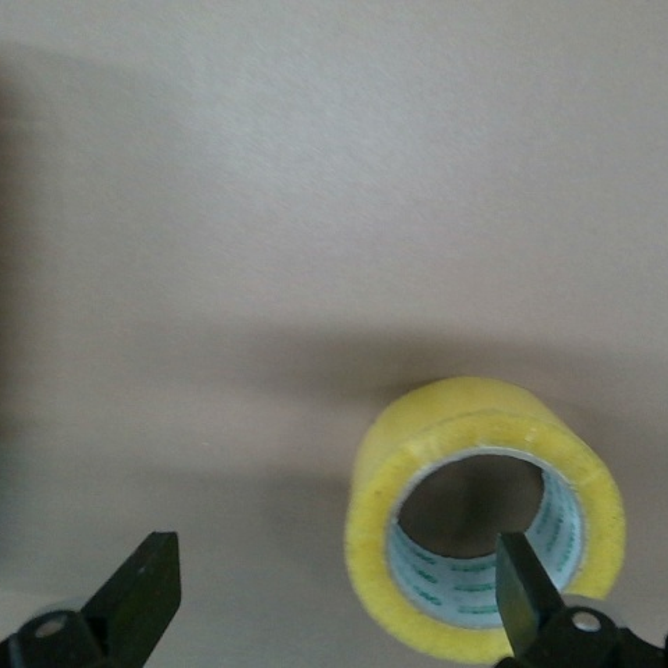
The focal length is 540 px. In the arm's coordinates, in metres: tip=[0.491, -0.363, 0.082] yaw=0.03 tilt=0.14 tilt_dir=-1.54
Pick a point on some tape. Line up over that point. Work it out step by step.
Tape: at (432, 599)
Going straight down, the gripper lands at: (350, 437)
Offset right in the picture ≈ 0.032 m
Offset up in the picture ≈ -0.052 m
Picture right, in the arm's axes = (cos(yaw), sin(yaw)) = (cos(0.03), sin(0.03)) = (1.000, 0.030)
Picture up, in the arm's axes = (-sin(yaw), cos(yaw)) = (-0.030, 1.000)
Move = offset right × picture right + offset up × picture up = 0.032 × (1.000, 0.030) + (-0.052) × (-0.030, 1.000) = (0.034, -0.051) m
Target = tip + move = (0.491, -0.363) + (0.034, -0.051) = (0.525, -0.414) m
Distance to move = √(0.034² + (-0.051)²) = 0.061 m
Lined up to begin with (within 0.02 m)? 0.061 ≥ 0.02, so no
